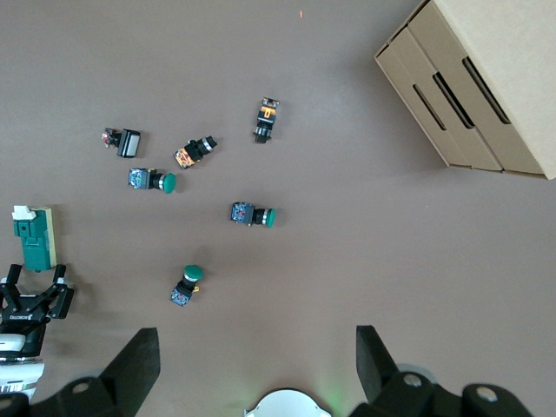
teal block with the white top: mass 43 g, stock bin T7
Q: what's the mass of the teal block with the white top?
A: 43 g
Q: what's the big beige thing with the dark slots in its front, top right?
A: It's a drawer unit with dark slot handles.
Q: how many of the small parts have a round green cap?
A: three
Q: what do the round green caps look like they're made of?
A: plastic
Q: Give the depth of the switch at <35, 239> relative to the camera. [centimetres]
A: approx. 63.5 centimeters
